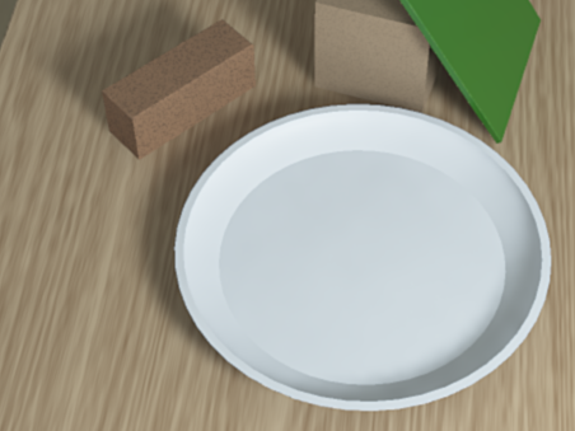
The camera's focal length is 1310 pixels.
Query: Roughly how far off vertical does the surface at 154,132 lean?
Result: 0°
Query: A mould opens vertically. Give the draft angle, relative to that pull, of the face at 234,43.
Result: 90°
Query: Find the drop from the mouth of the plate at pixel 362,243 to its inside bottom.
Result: 1.5 cm
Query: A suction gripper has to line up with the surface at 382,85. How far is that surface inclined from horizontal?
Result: 90°
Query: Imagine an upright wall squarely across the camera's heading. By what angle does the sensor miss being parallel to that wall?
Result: 53°
